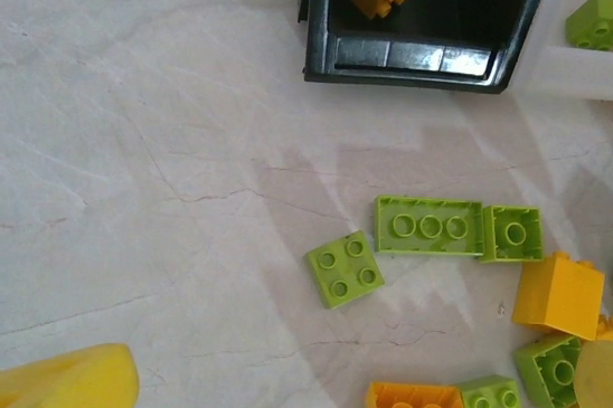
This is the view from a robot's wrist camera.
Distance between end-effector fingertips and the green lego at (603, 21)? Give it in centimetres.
29.6cm
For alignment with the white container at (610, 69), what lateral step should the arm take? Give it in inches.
right 6.2in
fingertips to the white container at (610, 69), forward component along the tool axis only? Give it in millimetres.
204mm
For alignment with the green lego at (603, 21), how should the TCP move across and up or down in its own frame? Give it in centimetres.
right 16.5cm and up 5.3cm
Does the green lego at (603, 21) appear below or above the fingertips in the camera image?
above
